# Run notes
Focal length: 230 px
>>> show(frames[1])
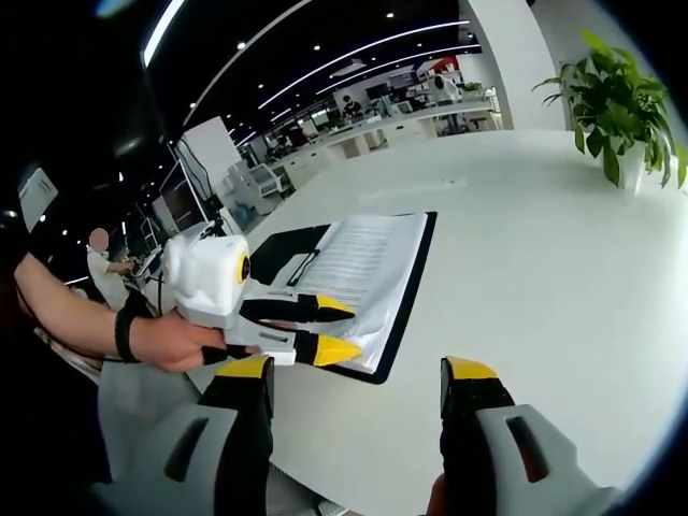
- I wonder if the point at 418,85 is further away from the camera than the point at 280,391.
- yes
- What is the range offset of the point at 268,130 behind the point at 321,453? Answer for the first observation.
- ~445.4 centimeters
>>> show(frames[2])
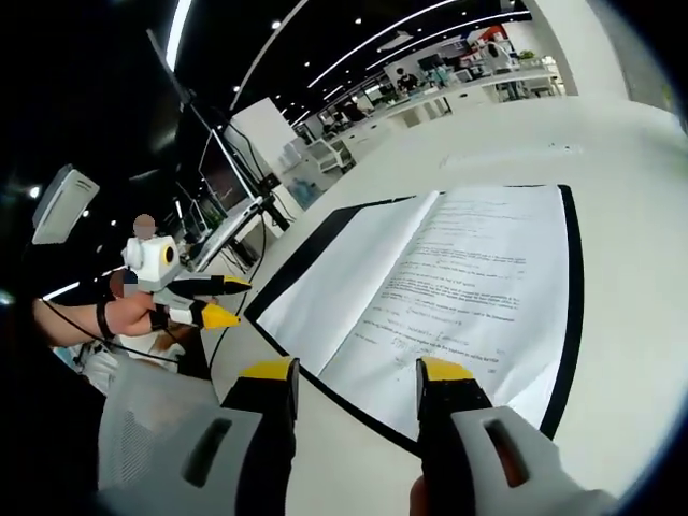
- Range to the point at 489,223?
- ~21.2 centimeters
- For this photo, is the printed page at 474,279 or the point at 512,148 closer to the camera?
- the printed page at 474,279
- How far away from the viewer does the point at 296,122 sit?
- ~441.4 centimeters
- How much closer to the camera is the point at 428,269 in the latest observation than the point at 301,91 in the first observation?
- 420.1 centimeters
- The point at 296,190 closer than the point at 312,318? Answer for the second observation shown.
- no
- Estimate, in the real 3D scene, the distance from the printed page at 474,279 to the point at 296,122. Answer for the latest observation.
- ~554.4 centimeters
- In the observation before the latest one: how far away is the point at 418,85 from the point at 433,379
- ~536.7 centimeters
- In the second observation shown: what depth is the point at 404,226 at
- ~29.9 centimeters
